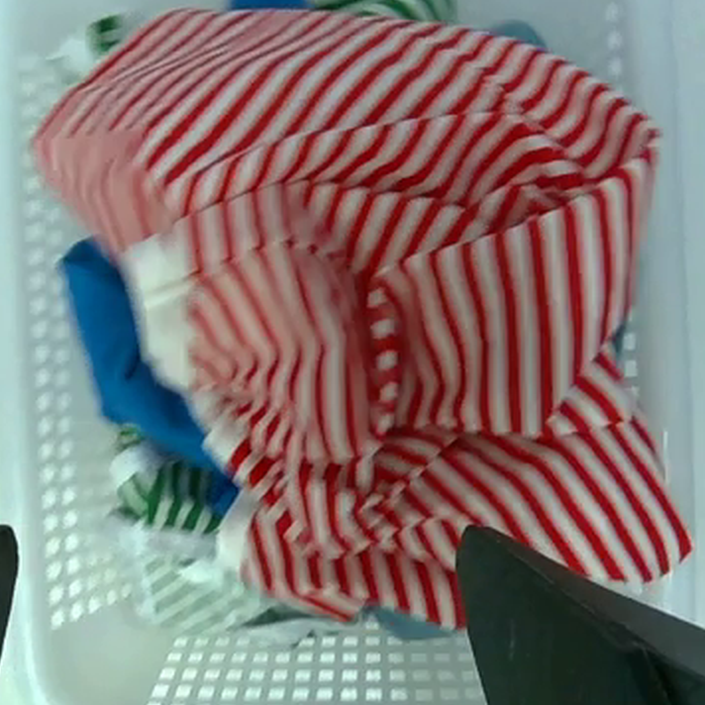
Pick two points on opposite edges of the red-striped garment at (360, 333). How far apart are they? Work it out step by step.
Real span: about 20.7 cm
Edges: (335, 14), (383, 604)
Apparent span = sqrt((383 - 335)^2 + (604 - 14)^2) = 592 px
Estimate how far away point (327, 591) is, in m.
0.279
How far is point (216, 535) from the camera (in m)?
0.332
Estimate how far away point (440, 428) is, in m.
0.254
